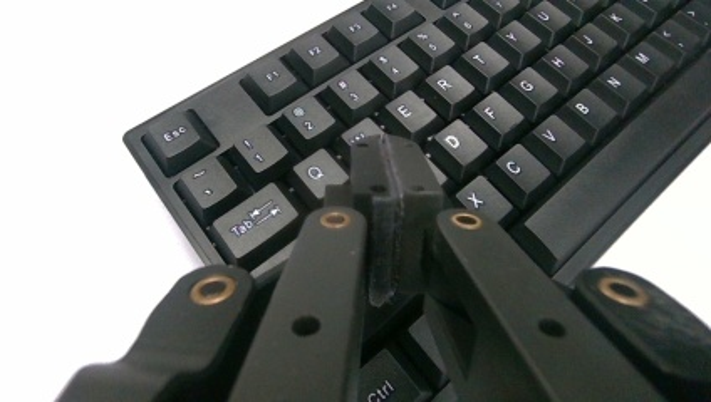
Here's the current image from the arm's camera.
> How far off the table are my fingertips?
2.3 cm
